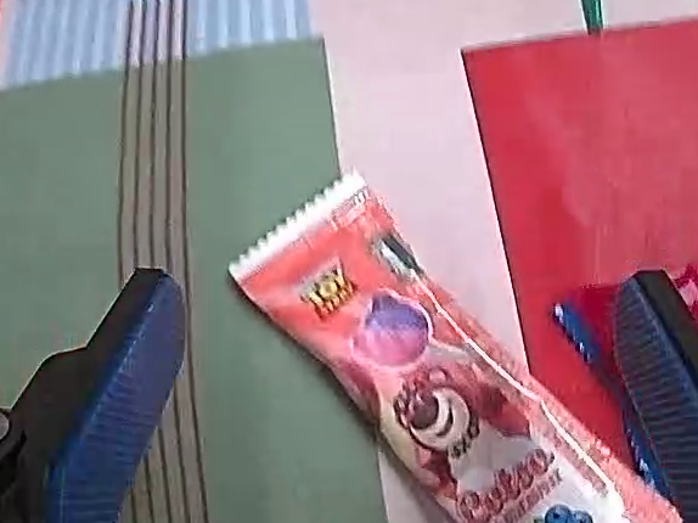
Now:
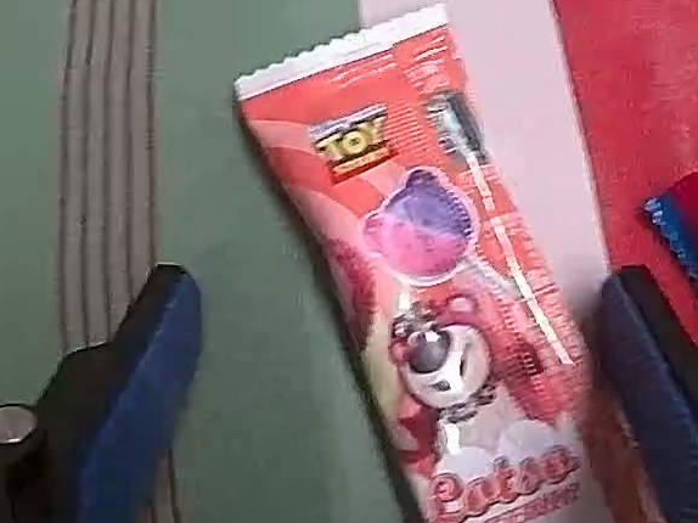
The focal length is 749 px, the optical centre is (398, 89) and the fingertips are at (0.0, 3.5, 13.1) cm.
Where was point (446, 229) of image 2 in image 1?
[409, 327]
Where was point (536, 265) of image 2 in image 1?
[481, 334]
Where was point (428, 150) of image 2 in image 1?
[380, 278]
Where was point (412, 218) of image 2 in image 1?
[384, 327]
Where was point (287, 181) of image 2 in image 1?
[290, 328]
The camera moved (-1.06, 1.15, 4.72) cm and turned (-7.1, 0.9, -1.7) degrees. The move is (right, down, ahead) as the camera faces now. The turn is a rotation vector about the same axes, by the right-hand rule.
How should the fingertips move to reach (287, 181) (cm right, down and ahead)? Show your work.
In image 1: (290, 328)
Lens distortion: too large to triangulate
Depth: about 12.3 cm
Right of the camera = (x - centre x) * depth / focal length = (287 - 398) * 12.3 / 749 = -1.8 cm
Down from the camera = (y - centre y) * depth / focal length = (181 - 89) * 12.3 / 749 = 1.5 cm
From the fingertips = (right, down, depth) - fingertips = (-1.8, 1.5, 12.3) - (0.0, 3.5, 13.1) = (-1.8, -2.0, -0.8) cm
Would closing now pinch that exact spot? no
